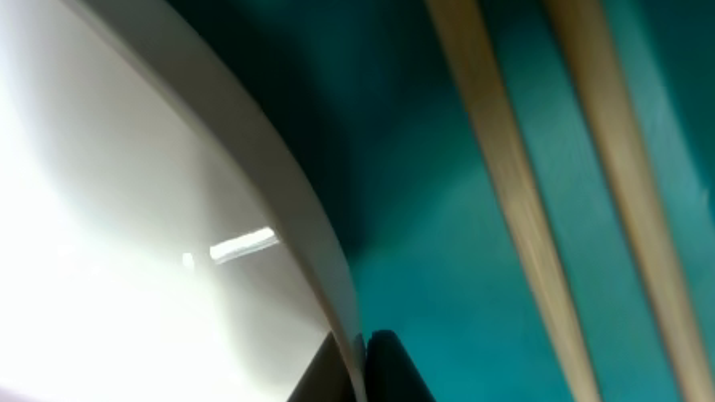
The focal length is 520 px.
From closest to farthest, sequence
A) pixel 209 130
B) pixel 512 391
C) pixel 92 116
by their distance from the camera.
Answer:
pixel 209 130
pixel 92 116
pixel 512 391

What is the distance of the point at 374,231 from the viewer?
0.10 meters

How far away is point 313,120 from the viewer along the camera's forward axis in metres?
0.09

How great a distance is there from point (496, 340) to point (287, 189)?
0.06m

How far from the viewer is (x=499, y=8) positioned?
0.07 meters

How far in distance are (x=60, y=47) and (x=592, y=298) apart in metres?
0.11

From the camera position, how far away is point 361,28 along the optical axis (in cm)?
8.0

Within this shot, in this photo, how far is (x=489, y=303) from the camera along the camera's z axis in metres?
0.11

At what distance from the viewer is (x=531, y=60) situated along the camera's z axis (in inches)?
3.07

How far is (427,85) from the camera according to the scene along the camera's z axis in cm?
8.4

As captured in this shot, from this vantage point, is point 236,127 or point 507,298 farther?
point 507,298

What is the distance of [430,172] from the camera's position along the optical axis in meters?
0.09

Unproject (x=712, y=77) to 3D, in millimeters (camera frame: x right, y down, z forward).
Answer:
(52, -18, 74)

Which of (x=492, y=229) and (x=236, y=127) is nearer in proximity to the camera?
(x=236, y=127)

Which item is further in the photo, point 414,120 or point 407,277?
point 407,277

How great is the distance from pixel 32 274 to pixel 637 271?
0.14m

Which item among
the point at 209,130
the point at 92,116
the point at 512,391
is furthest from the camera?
the point at 512,391

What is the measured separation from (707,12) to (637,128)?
0.76 inches

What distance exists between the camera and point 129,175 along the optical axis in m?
0.10

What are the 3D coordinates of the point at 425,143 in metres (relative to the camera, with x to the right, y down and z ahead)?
(0.012, -0.010, 0.091)

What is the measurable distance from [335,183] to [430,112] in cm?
2.4

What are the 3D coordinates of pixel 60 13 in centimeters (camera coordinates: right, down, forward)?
(-4.8, -3.0, 8.2)
